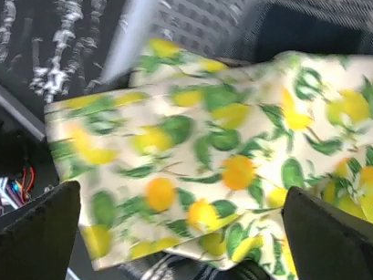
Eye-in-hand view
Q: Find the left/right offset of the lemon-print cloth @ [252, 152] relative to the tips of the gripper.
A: 0.047 m to the right
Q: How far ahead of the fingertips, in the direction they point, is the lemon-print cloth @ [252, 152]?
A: 0.064 m
